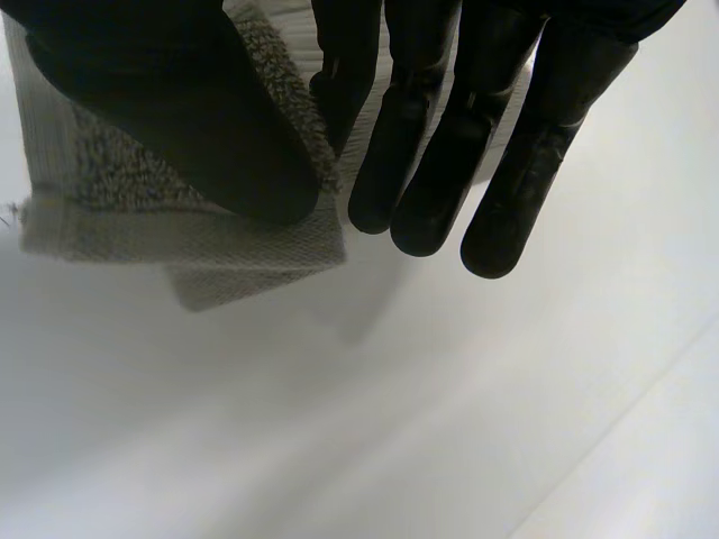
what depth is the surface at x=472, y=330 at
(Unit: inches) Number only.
10.4
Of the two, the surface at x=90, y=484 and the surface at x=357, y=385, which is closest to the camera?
surface at x=90, y=484
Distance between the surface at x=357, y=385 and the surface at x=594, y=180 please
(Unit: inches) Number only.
9.2
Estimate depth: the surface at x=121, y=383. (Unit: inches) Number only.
7.4
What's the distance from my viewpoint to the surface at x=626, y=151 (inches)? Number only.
13.5
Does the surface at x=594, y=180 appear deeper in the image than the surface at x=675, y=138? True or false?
False.
